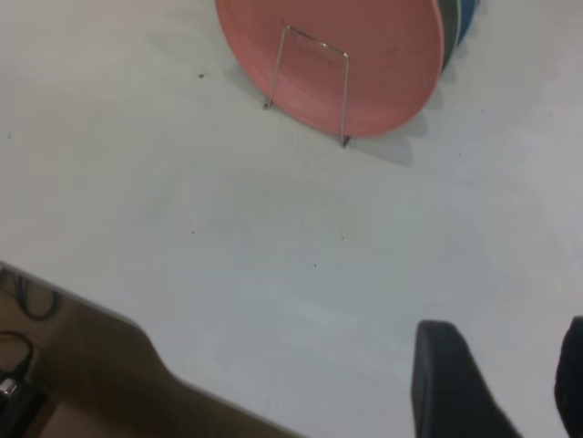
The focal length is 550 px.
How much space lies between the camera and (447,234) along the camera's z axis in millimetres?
478

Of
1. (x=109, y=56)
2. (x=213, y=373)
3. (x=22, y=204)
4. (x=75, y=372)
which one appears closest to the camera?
(x=213, y=373)

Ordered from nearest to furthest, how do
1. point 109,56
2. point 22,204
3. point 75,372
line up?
point 22,204
point 109,56
point 75,372

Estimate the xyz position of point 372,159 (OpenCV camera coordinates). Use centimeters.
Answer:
(7.9, -5.9, 51.1)

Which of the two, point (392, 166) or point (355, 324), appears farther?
point (392, 166)

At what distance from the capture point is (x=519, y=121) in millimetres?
541

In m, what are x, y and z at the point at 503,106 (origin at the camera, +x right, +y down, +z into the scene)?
(0.213, -0.115, 0.550)

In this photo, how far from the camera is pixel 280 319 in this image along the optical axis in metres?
0.433

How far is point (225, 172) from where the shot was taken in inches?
19.48

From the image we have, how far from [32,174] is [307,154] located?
24.1 cm

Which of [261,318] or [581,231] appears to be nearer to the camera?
[261,318]

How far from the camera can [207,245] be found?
0.459 metres

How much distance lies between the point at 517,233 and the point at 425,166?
3.86 inches

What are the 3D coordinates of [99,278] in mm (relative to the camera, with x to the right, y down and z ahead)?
(-148, 44, 440)

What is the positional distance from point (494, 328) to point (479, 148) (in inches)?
6.90

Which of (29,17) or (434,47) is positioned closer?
(434,47)

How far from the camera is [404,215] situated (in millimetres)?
484

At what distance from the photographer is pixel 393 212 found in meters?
0.485

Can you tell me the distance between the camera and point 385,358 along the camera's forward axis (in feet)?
1.388

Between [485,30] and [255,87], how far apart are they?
25.9cm

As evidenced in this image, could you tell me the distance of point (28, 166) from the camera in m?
0.487

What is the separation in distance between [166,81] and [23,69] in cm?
13.7

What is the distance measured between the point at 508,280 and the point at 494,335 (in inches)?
2.01
